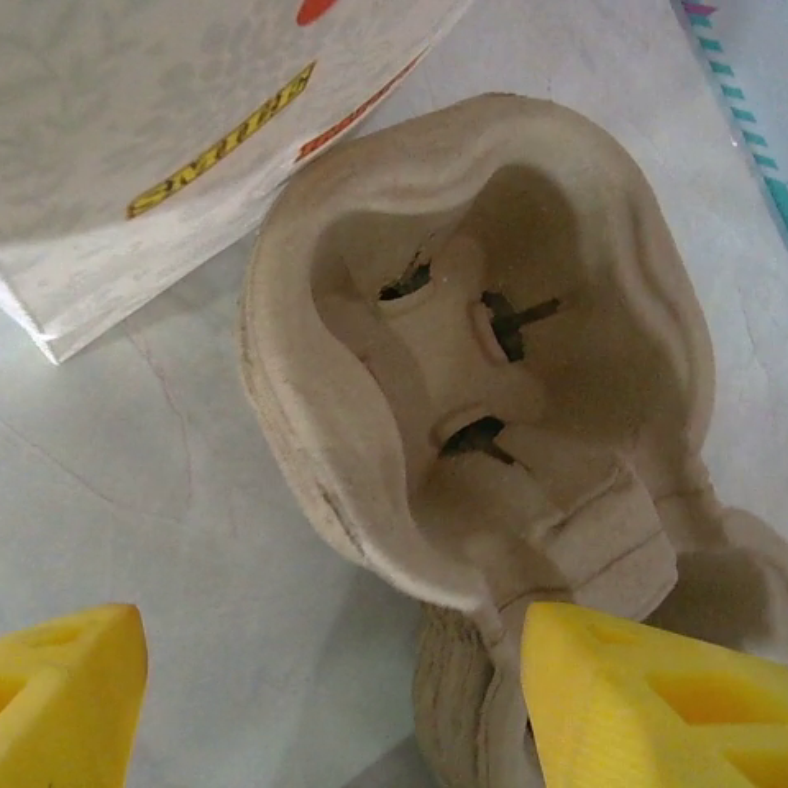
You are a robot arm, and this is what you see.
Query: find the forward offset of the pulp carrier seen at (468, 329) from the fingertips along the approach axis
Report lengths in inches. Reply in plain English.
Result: Only counting the approach direction, the pulp carrier seen at (468, 329) is forward of the fingertip plane by 4.3 in.
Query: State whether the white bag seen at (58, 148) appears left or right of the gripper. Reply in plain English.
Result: From the hand's current position, the white bag seen at (58, 148) is to the left.
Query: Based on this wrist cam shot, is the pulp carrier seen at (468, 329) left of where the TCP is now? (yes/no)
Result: No.
